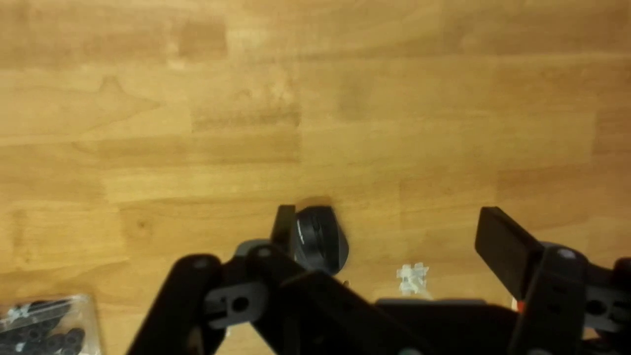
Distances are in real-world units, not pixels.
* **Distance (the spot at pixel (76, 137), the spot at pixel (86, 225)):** 0.109 metres
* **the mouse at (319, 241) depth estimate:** 0.474 metres
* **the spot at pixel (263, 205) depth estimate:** 0.477 metres
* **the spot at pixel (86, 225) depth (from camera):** 0.453 metres
